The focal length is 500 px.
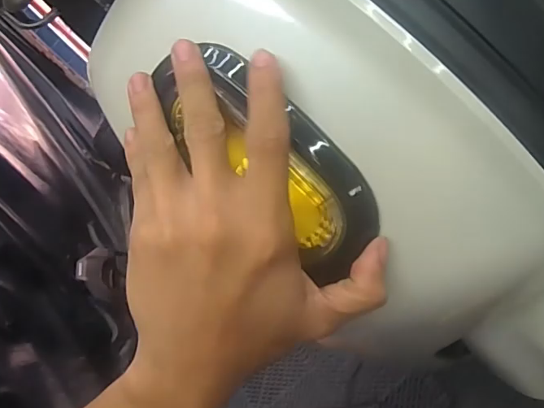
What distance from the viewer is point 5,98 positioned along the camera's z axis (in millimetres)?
1897

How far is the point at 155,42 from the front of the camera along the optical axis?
10.59 inches

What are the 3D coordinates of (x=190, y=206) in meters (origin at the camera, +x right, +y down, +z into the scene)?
(-0.037, 0.001, 0.229)

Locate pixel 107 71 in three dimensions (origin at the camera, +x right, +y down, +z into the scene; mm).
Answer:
(-107, -82, 301)

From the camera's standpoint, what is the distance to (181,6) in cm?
25.9

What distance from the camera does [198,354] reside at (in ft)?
0.751

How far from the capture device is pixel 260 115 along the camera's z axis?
0.728 ft

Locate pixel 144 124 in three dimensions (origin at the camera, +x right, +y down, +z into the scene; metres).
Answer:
(-0.068, -0.041, 0.255)

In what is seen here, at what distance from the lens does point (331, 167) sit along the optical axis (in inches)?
10.58

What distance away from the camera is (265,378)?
48.17 inches

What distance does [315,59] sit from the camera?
0.238m

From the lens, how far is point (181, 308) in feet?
0.742
